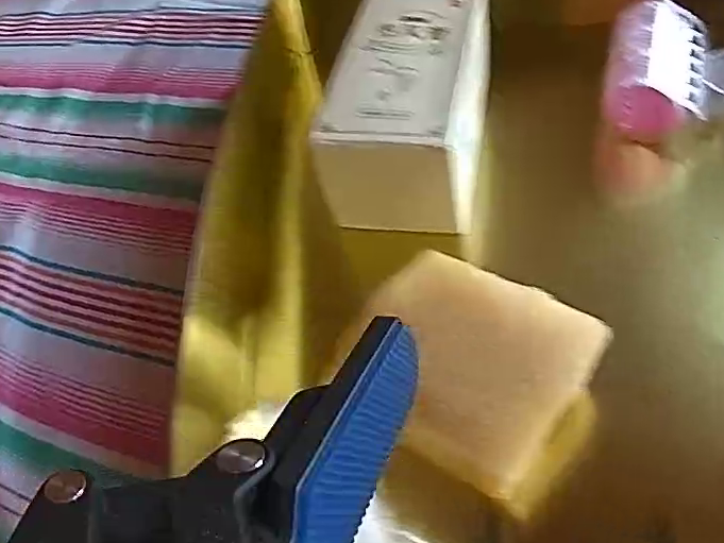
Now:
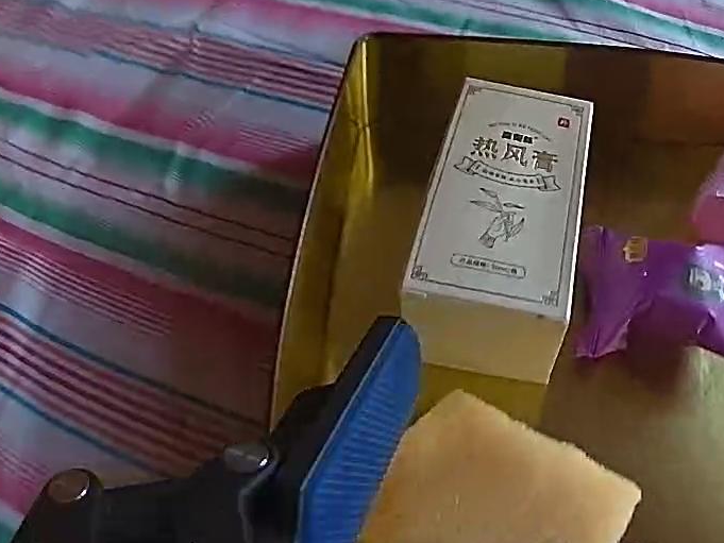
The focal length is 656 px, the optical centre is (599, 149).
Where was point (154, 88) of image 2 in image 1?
[129, 58]
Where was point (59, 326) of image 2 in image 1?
[52, 254]
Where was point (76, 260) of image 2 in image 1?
[67, 200]
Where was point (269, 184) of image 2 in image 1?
[226, 111]
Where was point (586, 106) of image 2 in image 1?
out of view
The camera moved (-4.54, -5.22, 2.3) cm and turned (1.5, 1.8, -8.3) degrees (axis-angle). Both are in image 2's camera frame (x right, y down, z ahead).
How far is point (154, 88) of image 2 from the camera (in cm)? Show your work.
Same point in image 1: (129, 58)
Lens distortion: too large to triangulate
Estimated depth ≈ 26.7 cm
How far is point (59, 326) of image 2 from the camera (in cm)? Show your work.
Same point in image 1: (52, 254)
Lens distortion: too large to triangulate
Estimated depth ≈ 18.0 cm
